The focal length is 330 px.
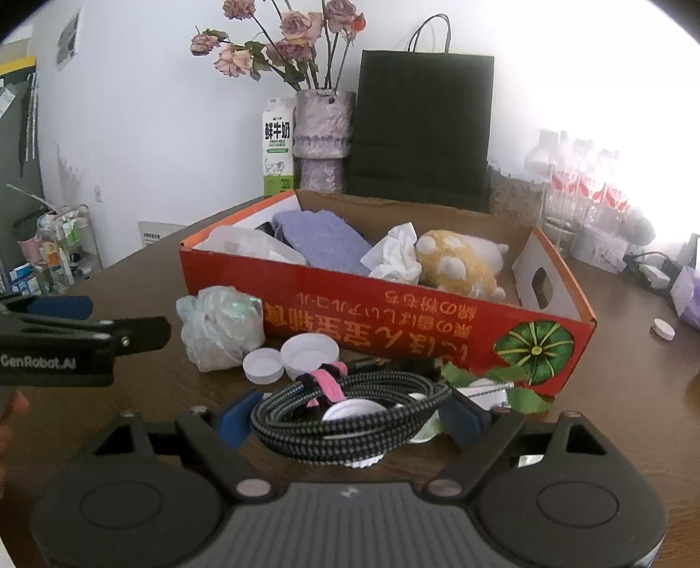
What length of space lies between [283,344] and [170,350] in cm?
10.5

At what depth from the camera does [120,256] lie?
1.288 metres

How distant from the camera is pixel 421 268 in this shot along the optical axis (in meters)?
0.323

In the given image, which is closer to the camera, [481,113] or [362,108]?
[481,113]

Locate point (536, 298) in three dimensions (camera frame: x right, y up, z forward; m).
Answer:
(0.185, 0.017, 0.286)

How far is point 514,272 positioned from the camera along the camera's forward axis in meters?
0.373

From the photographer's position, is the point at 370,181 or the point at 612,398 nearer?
the point at 612,398

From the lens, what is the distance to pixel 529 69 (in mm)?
428

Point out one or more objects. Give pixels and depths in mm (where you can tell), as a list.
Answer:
- red cardboard box (394, 306): 210 mm
- crumpled plastic bag (221, 328): 205 mm
- coiled black braided cable (302, 413)

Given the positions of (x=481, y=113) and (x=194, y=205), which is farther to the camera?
(x=194, y=205)

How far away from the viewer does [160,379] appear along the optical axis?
8.57 inches

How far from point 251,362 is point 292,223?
20.2 cm

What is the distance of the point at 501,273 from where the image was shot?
38.2 cm

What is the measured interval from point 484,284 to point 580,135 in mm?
505

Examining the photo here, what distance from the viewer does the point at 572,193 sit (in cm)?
47.7

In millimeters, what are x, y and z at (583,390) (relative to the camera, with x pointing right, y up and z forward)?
(196, -63, 217)

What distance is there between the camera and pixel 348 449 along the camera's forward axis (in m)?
0.095

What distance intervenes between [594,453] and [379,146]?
597 millimetres
